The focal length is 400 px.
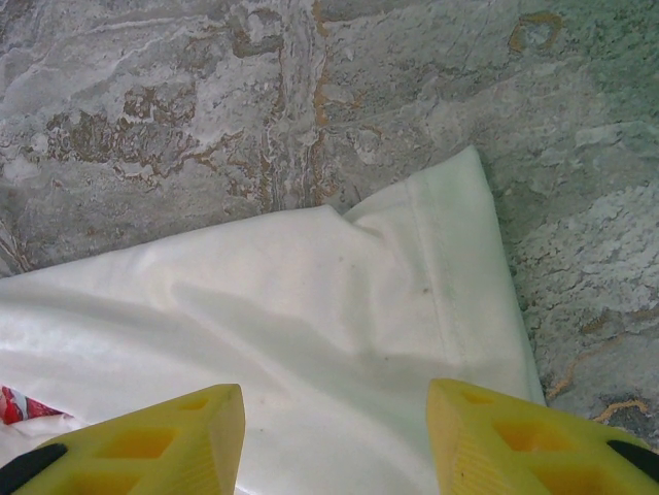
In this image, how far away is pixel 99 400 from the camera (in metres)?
0.220

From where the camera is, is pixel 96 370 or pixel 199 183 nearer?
pixel 199 183

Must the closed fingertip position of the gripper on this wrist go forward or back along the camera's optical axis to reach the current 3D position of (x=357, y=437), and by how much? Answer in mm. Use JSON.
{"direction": "forward", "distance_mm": 44}

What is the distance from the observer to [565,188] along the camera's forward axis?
0.405 ft

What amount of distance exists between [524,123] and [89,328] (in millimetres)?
234

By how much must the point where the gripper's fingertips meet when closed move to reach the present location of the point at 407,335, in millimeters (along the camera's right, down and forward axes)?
(25, -5, 46)

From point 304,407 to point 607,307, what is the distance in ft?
0.353

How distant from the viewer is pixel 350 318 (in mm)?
150

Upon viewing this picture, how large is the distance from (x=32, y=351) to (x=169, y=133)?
16.7 centimetres

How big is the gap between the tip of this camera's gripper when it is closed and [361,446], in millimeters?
55

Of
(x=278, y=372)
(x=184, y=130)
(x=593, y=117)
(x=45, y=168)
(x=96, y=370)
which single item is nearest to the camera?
(x=593, y=117)

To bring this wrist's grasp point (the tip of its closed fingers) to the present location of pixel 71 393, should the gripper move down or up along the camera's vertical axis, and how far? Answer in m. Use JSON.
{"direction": "down", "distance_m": 0.049}

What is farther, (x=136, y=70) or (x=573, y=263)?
(x=136, y=70)

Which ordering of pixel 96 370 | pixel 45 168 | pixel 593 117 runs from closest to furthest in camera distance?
pixel 593 117 < pixel 96 370 < pixel 45 168

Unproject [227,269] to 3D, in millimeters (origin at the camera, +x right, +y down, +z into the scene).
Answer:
(-49, 10, 188)

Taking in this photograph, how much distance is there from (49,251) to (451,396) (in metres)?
0.270

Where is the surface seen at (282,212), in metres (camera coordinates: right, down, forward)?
(-0.019, -0.014, 0.161)

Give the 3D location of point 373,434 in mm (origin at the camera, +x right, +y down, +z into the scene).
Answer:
(14, 63, 134)

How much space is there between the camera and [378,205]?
141 millimetres

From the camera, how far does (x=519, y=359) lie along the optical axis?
124mm

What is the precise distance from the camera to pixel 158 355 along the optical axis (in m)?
0.201

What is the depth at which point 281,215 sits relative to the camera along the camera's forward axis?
0.160m

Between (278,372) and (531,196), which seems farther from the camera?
(278,372)

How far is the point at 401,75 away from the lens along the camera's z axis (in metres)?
0.140

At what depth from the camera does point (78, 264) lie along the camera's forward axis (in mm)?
240

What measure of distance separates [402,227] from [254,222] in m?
0.066

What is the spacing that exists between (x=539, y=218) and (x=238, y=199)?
12.1 cm
